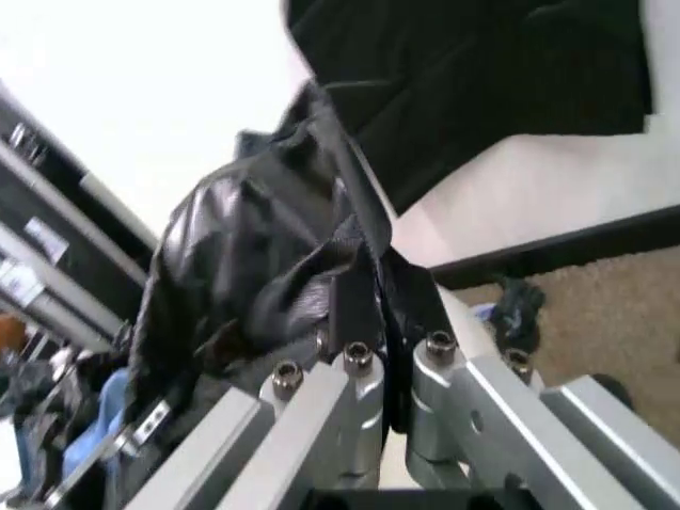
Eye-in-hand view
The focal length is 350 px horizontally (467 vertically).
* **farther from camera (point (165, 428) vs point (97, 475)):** Point (165, 428).
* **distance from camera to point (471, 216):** 52.8 centimetres.
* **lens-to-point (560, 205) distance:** 47.2 centimetres.
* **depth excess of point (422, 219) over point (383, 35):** 18.5 centimetres.
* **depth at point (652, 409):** 39.4 centimetres.
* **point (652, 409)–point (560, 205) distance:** 20.6 centimetres.
